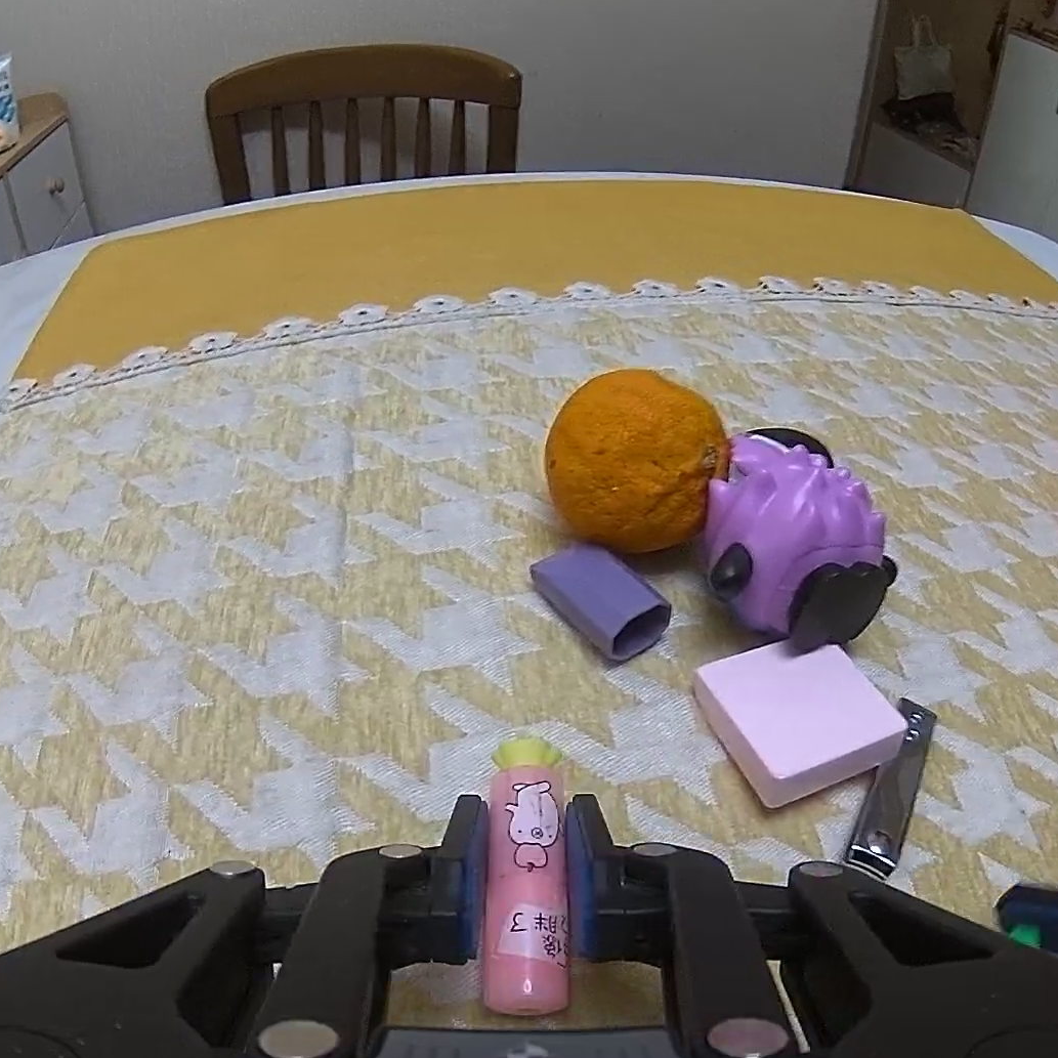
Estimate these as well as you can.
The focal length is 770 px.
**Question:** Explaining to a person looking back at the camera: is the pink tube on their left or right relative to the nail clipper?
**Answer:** right

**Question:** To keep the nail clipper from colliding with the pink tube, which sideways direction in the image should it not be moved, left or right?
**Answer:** left

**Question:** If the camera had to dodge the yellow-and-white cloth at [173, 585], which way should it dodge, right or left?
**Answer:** right

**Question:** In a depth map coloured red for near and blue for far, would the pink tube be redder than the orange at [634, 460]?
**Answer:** yes

